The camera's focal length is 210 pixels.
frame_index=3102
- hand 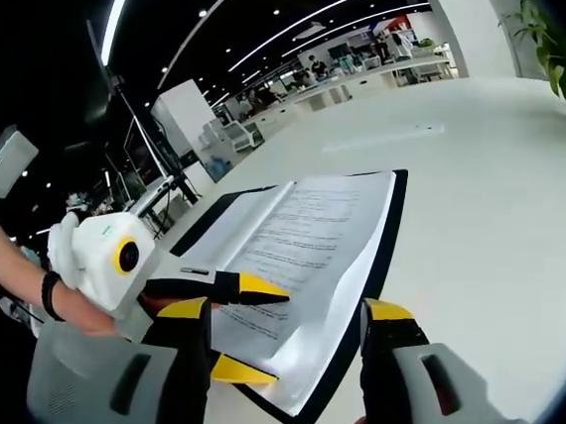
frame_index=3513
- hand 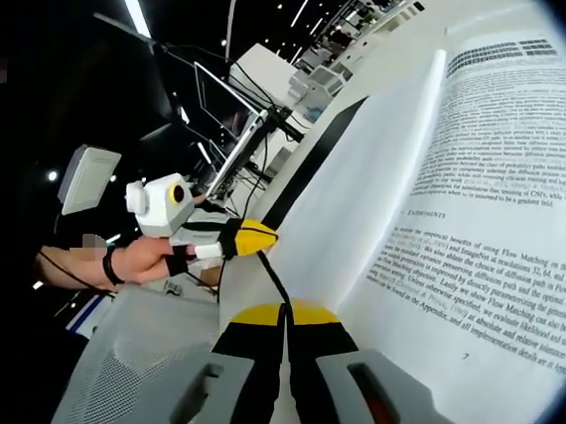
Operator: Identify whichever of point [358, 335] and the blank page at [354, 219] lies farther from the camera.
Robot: The blank page at [354, 219].
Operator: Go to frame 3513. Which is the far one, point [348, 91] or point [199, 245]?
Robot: Point [348, 91].
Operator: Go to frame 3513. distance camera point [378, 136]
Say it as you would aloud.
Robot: One hundred eighty millimetres.
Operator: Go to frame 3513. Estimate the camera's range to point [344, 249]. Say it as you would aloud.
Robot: One hundred twenty-eight millimetres.
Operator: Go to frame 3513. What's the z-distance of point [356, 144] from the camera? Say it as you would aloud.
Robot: Two hundred eighteen millimetres.
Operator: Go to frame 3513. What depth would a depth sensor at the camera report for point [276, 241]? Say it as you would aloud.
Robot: Two hundred forty-eight millimetres.
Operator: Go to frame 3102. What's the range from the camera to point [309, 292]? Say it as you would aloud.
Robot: One hundred seventy-seven millimetres.
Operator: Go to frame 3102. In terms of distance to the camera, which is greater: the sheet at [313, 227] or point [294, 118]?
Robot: Point [294, 118].
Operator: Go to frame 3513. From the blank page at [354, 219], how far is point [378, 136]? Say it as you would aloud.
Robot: One hundred millimetres.
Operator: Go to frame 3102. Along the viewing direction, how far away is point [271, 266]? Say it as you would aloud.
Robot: Two hundred twenty-eight millimetres.
